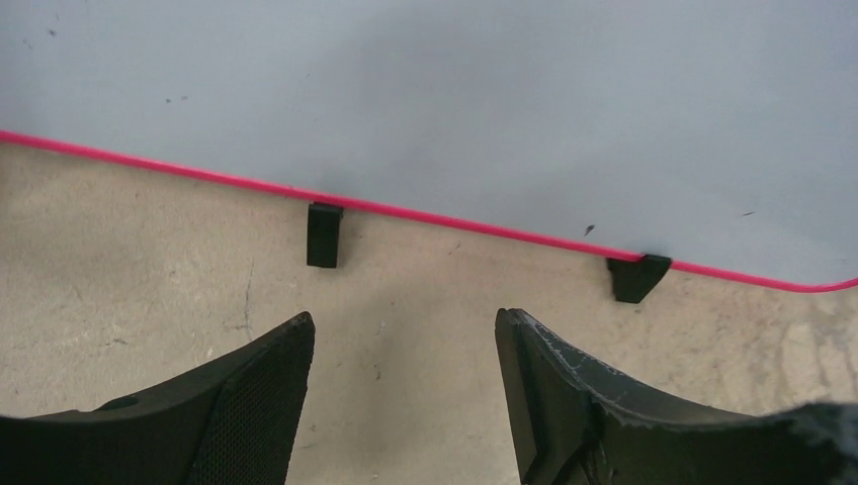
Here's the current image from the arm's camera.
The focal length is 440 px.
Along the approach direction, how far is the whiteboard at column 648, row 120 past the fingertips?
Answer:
approx. 5.9 centimeters
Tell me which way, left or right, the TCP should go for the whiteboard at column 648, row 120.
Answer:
right
